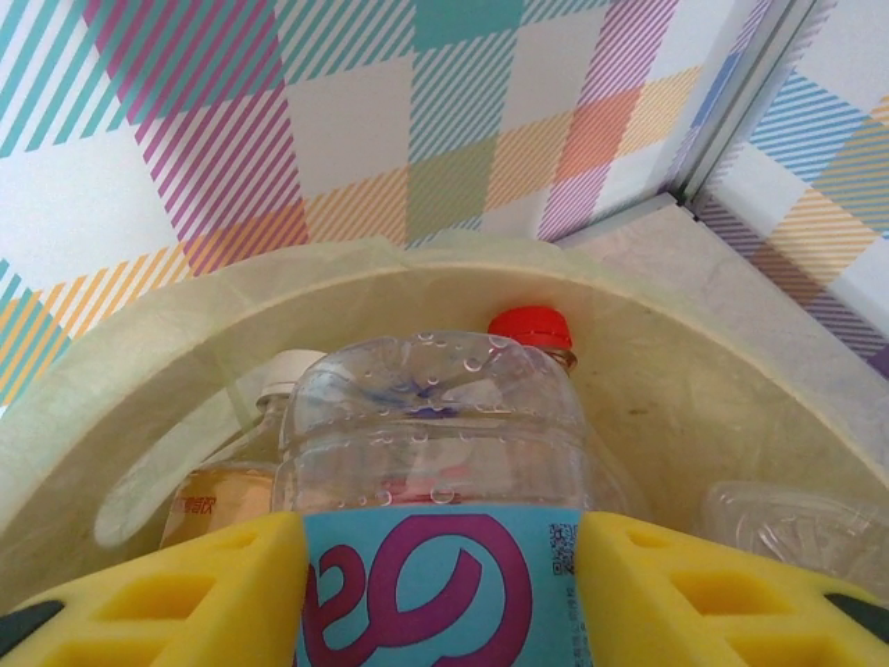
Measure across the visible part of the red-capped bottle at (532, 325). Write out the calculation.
True span: about 2.7 cm
Edges: (501, 311), (573, 345)
Span in pixels = sqrt((573 - 501)^2 + (345 - 311)^2) = 80 px
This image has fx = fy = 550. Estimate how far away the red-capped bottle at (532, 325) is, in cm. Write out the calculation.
Distance from the camera = focal length * true span / span in pixels = 550 * 2.7 / 80 = 18.6 cm
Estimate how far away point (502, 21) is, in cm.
36.9
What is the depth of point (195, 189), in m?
0.334
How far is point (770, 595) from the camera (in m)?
0.064
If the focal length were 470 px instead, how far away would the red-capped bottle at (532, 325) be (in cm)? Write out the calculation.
Distance from the camera = focal length * true span / span in pixels = 470 * 2.7 / 80 = 15.9 cm
